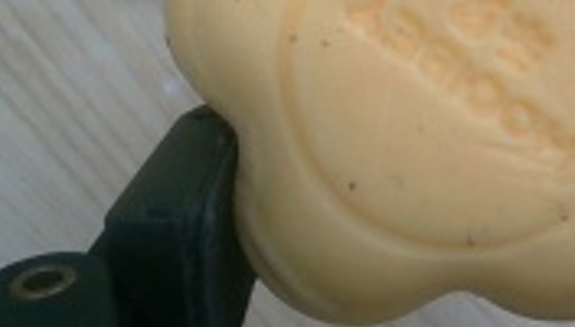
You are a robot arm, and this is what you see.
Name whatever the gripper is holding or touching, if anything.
A yellowish object with a scalloped edge

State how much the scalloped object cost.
Its price can't be told from the photo.

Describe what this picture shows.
A close-up of a pale yellow-orange object with a scalloped edge and raised lettering, next to a dark gripper finger, above a light wood-grain surface.

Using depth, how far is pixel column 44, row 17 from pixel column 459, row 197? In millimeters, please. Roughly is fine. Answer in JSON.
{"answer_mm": 124}

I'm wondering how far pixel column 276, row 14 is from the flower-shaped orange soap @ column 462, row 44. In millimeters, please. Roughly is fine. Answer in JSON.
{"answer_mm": 18}

